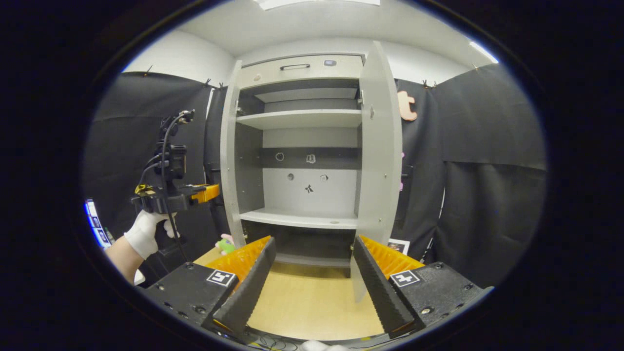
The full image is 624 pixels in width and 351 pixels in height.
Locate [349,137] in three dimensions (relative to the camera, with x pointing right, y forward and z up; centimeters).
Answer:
(19.0, 77.7, 25.0)

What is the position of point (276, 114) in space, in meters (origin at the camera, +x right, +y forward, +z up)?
(-0.129, 0.493, 0.257)

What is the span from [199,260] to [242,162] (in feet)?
2.12

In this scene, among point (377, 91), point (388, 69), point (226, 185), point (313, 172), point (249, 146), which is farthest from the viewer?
point (313, 172)

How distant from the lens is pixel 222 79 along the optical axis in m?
0.91

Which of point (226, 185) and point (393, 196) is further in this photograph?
point (226, 185)

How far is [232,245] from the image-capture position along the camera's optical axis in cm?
71.4

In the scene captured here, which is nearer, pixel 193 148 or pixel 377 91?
pixel 377 91

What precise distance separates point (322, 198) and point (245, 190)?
1.368ft

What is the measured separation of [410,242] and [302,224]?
3.527 feet

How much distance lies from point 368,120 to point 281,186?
0.64 metres

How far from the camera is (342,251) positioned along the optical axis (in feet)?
2.41

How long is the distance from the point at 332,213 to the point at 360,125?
515mm

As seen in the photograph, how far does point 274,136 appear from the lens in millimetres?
824

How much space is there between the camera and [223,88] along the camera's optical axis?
35.47 inches

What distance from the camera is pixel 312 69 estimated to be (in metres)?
0.45

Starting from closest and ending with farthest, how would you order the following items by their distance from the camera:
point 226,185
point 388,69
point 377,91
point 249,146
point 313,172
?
point 388,69 < point 377,91 < point 226,185 < point 249,146 < point 313,172

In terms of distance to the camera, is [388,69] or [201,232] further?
[201,232]

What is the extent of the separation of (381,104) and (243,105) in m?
0.56

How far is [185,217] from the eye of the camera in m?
0.88

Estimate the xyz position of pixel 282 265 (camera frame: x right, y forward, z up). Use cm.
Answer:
(-18.4, 78.4, -58.2)

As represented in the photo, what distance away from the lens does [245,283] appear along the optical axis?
0.07m

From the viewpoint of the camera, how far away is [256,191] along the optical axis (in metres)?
0.79
